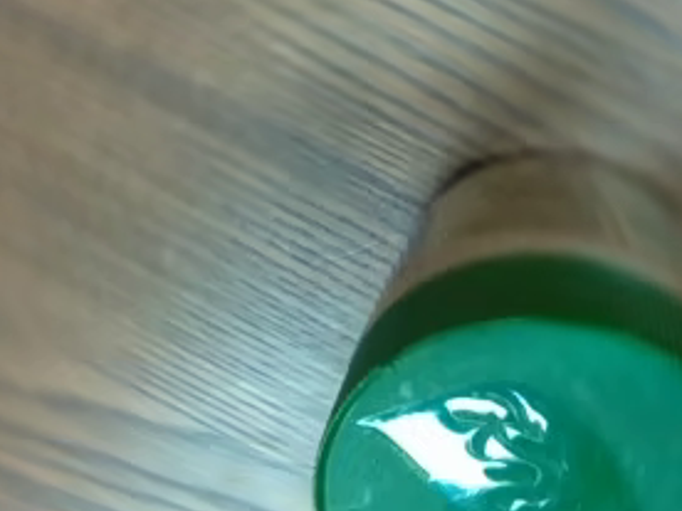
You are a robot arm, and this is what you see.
Does pixel (x=426, y=198) lie farther from the camera than pixel (x=166, y=450)? no
What's the length of the vector from pixel (x=643, y=139) to pixel (x=53, y=334)? No need to be exact. approximately 7 inches
camera to pixel (x=569, y=499) distance pls
No need to be exact. approximately 4 inches
Estimate the distance that separates pixel (x=569, y=499) and pixel (x=166, y=450). No need to be exact. approximately 6 inches
